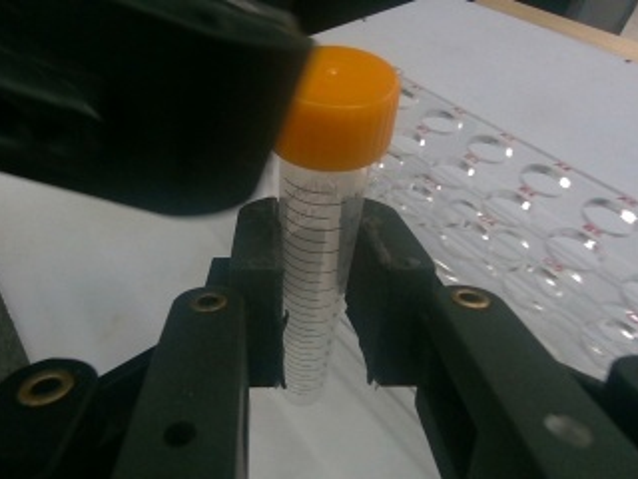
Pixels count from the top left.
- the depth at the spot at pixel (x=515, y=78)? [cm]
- About 36.6 cm from the camera.
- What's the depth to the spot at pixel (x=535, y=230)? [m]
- About 0.149 m.
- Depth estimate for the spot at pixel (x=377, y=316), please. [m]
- The camera is 0.082 m from the spot at pixel (x=377, y=316).
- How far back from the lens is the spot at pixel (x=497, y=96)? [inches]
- Around 13.6 in.
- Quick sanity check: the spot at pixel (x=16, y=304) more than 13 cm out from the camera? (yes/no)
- yes
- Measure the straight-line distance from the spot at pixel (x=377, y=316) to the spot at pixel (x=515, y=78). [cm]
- Estimated: 35.2 cm.
